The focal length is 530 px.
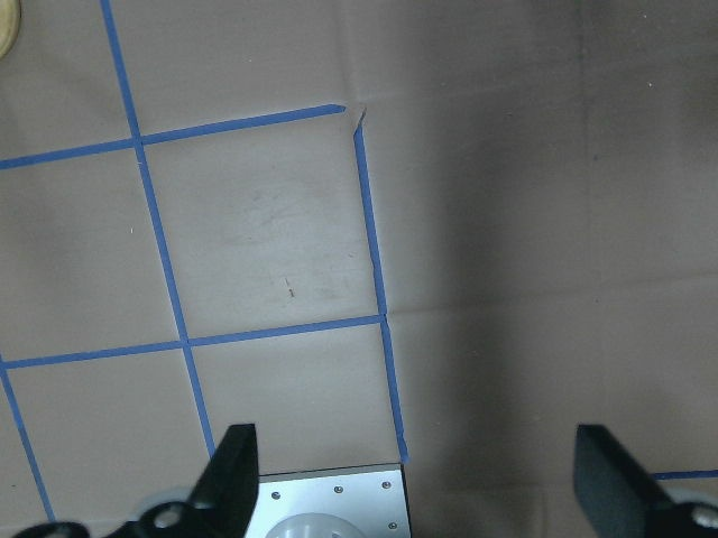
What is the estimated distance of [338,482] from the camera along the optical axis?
0.635 meters

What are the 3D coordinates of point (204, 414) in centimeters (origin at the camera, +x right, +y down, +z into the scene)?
(-19.9, 17.8, 63.8)

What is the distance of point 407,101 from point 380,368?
0.977ft

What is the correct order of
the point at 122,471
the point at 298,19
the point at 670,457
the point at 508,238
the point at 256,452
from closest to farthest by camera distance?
the point at 256,452 → the point at 298,19 → the point at 508,238 → the point at 670,457 → the point at 122,471

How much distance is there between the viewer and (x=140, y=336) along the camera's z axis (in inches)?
24.31

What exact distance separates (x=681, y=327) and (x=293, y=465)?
0.480 metres

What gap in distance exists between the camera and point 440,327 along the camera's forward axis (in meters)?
0.595

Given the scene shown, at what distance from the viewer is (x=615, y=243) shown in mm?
561

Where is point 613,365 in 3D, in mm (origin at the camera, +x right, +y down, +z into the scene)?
(278, 111, 595)

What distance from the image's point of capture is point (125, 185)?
1.884 ft

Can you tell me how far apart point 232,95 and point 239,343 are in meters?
0.276

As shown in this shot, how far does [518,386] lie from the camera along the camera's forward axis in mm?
607

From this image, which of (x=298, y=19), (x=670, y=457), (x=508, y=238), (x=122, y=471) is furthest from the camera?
(x=122, y=471)

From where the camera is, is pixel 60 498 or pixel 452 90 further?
pixel 60 498

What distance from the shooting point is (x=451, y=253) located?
0.574 metres

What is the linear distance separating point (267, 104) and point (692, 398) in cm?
57.7

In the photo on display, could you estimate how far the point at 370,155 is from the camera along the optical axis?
1.814 ft

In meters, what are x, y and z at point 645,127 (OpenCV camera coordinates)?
(0.281, -0.143, 0.531)

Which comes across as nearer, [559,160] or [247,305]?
[559,160]

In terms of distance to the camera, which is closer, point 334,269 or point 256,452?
point 256,452

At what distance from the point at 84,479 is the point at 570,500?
61.2 cm

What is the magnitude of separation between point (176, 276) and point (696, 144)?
572 millimetres

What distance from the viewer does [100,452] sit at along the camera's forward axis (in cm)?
66.0
